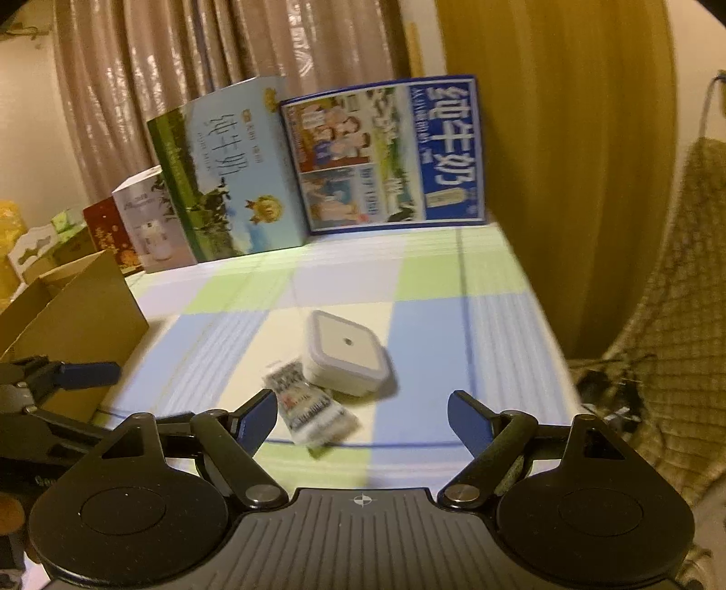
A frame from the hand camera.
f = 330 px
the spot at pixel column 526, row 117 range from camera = 45.0 cm
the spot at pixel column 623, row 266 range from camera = 59.0 cm
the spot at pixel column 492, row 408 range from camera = 23.5 cm
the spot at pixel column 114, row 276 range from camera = 34.7 cm
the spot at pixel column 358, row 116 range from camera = 41.4 cm
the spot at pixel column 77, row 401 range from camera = 26.5 cm
